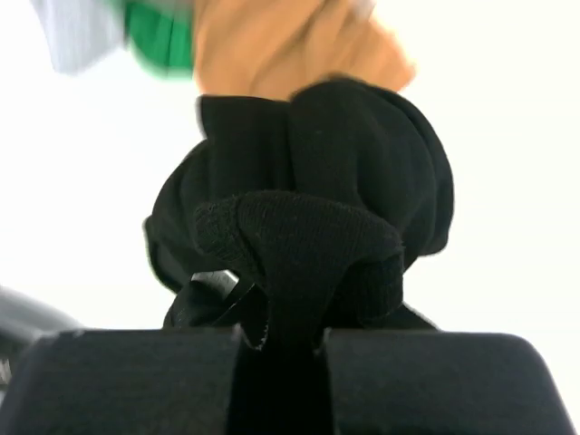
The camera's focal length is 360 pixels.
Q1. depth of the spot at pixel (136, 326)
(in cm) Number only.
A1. 40.9

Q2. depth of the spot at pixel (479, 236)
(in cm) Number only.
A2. 39.6

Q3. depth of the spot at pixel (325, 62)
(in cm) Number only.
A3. 38.9

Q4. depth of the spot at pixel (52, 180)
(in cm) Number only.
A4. 42.4

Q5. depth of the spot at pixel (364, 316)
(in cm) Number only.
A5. 8.0

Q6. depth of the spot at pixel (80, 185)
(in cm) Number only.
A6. 42.2

